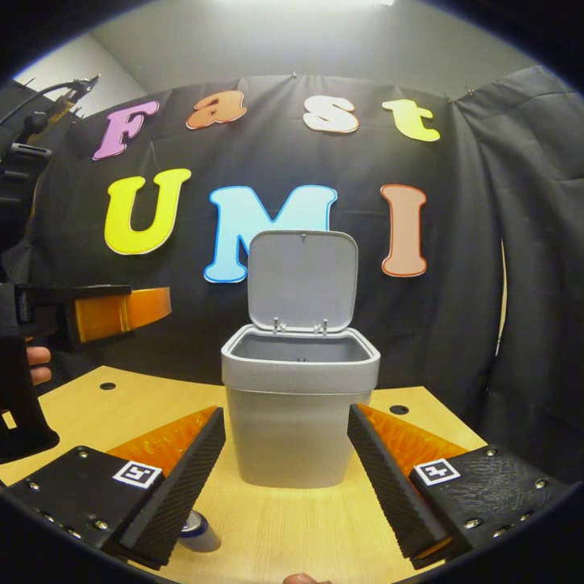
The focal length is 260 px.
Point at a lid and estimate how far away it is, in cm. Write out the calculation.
Position in the image: (302, 262)
Edge pixels: (248, 281), (356, 281)
Size in the image = 356 - 248 = 108 px
Real size ≈ 19.1 cm
Distance = focal length * real size / size in the image = 260 * 19.1 / 108 = 46.0 cm
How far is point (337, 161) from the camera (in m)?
0.633
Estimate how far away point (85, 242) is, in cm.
63.5
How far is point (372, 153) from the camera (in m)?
0.628
